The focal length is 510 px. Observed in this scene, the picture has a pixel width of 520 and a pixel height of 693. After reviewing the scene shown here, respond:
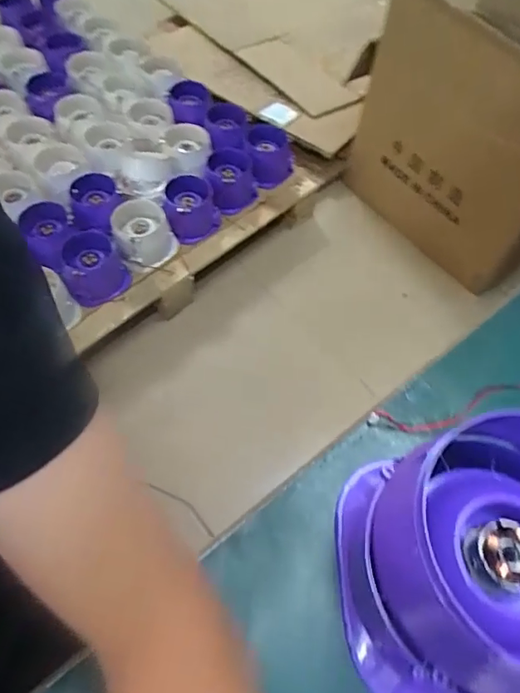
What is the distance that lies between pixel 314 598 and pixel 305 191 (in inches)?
48.56

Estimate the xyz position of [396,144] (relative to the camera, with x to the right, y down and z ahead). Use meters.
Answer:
(0.332, -0.489, 1.247)

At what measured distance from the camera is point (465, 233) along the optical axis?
1.337 metres

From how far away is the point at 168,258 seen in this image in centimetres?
119.0

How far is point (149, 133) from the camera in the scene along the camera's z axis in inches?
53.06

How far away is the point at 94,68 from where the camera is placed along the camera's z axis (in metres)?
1.441

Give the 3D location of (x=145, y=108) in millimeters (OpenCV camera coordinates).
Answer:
(-311, -648, 1398)

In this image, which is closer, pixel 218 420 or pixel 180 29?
pixel 218 420

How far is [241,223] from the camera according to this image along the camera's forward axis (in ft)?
4.225

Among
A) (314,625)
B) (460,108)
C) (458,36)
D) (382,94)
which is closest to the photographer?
(314,625)

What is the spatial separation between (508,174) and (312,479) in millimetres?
1066

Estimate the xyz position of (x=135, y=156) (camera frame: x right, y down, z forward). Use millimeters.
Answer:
(-307, -470, 1271)

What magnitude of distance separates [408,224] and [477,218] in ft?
0.735

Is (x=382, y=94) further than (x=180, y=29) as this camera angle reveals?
No

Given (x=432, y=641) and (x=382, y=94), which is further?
(x=382, y=94)

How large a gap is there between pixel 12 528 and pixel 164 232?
1054 millimetres

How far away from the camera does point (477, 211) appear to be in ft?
4.164

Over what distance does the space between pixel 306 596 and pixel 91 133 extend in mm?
1311

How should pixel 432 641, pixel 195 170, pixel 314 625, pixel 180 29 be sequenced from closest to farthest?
pixel 432 641
pixel 314 625
pixel 195 170
pixel 180 29

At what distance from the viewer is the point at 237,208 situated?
1.291 m

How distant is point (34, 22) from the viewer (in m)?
1.567

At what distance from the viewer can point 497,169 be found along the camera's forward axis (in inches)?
44.64

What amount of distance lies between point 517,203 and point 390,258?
353 millimetres
